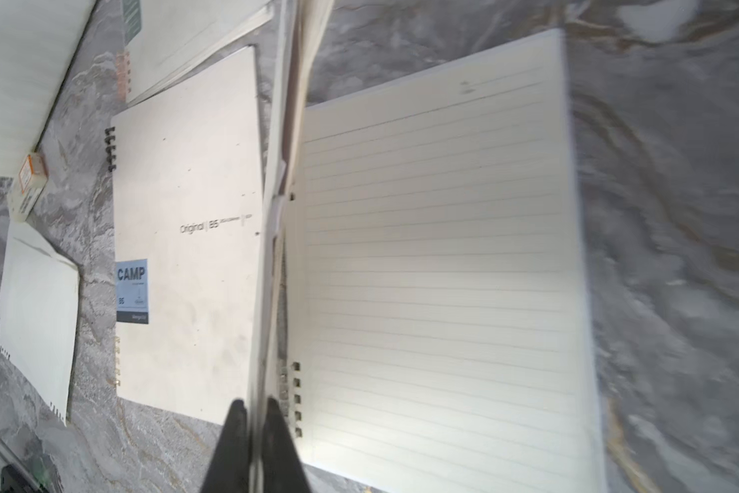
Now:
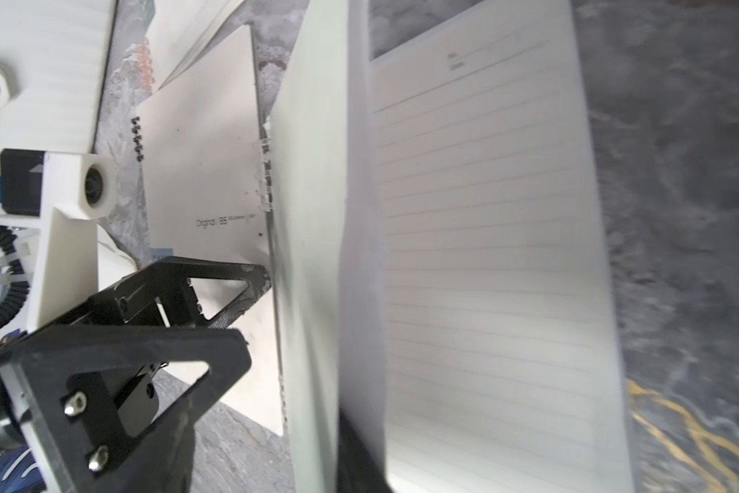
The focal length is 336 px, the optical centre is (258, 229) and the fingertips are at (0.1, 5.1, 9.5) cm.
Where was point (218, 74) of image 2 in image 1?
[213, 93]
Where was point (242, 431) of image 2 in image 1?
[190, 438]
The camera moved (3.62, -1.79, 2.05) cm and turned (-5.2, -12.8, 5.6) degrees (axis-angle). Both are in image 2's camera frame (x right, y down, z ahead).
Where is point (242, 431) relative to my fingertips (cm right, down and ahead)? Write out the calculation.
Match in image 1: (190, 438)
Lens distortion: small
With the camera's turn undone = (190, 438) rotated by (5.2, 12.8, -5.6) degrees = (285, 397)
Disparity in x = 285 − 242 = 43 px
Pixels from centre = 285 − 258 = 27 px
Depth = (focal length × move right − pixels from centre × move ahead) ÷ disparity = (336 × 3.62 − 27 × 2.05) ÷ 43 = (1216.32 − 55.35) ÷ 43 = 1160.97 ÷ 43 = 27.0 cm
Right of the camera ≈ -1.3 cm
Down from the camera ≈ 15.2 cm
From the fingertips = (right, down, depth) − fingertips = (-1.3, 15.2, 27.0) − (0.1, 5.1, 9.5) = (-1.4, 10.1, 17.5) cm
Between the fingers? no
